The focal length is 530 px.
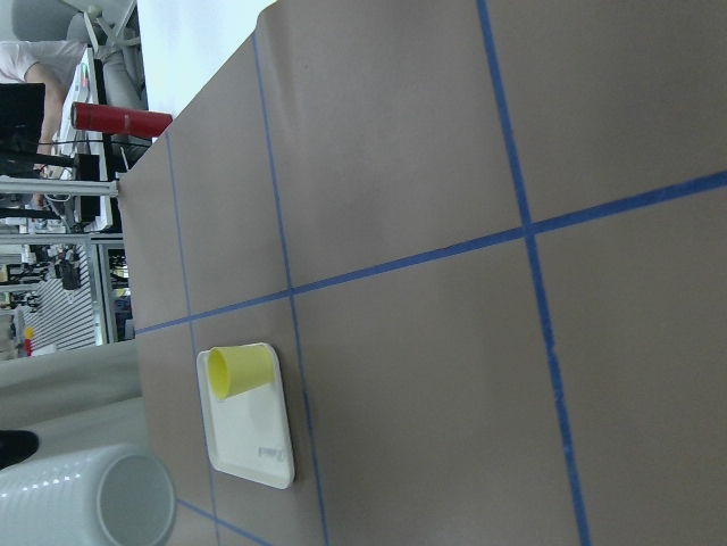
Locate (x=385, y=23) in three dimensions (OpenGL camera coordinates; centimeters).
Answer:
(2.3, 26.8, -56.8)

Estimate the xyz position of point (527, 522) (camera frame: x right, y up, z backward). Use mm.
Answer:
(145, -224, -468)

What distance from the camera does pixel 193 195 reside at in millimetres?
1011

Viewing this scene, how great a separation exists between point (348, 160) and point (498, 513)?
41.3 centimetres

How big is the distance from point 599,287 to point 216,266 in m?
0.705

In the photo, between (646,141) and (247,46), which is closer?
(646,141)

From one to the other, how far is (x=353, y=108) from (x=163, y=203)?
26.62 inches

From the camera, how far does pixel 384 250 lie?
59.3 cm

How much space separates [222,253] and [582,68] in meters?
0.682

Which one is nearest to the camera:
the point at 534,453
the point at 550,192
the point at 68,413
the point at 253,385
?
the point at 550,192

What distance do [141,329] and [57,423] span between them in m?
0.660

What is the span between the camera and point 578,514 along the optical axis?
0.429 metres

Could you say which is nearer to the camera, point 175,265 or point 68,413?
point 175,265

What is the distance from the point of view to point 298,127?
714 mm

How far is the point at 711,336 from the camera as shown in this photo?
34.7 cm

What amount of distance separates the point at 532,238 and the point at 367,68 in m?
0.286

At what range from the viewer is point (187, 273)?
3.468 ft

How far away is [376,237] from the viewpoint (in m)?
0.602

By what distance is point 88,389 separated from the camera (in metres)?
1.772

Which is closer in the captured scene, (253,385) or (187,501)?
(253,385)

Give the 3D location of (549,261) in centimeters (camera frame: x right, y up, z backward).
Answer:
(15.3, 0.9, -43.5)

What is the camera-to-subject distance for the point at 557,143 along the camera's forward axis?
1.389 feet

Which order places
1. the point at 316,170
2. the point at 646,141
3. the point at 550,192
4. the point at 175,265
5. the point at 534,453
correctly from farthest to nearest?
the point at 175,265
the point at 316,170
the point at 534,453
the point at 550,192
the point at 646,141
